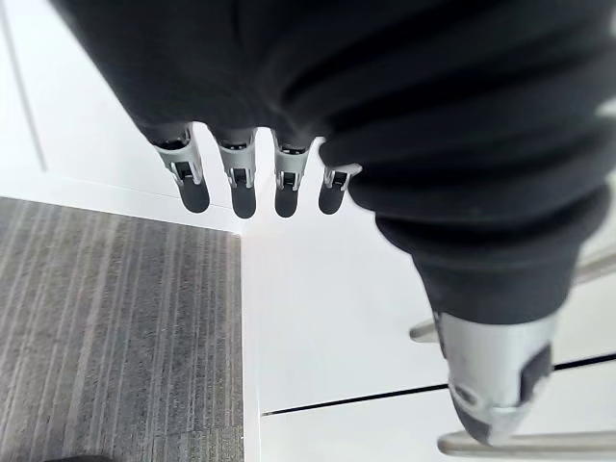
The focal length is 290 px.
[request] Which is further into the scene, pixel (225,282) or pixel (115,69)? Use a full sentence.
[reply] Between pixel (225,282) and pixel (115,69), the more distant from the lens is pixel (225,282).
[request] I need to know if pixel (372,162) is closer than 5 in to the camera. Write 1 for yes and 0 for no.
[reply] 1
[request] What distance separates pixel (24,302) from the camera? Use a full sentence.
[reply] The camera is separated from pixel (24,302) by 20 in.
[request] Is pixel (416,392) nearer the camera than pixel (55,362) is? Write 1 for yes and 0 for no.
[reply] 1
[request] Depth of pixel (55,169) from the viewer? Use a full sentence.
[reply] In camera coordinates, pixel (55,169) has a depth of 20 in.
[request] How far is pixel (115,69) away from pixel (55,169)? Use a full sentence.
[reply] In the real scene, pixel (115,69) and pixel (55,169) are separated by 24 in, point to point.
